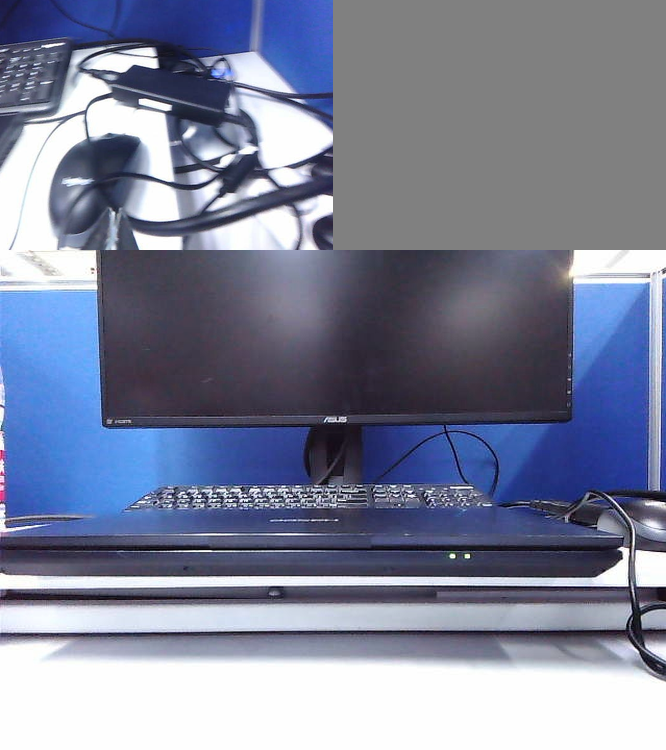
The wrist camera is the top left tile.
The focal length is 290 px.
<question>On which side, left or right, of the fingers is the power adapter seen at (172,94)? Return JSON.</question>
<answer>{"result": "right"}</answer>
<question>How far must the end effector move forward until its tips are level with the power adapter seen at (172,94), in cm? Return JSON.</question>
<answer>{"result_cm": 20.1}</answer>
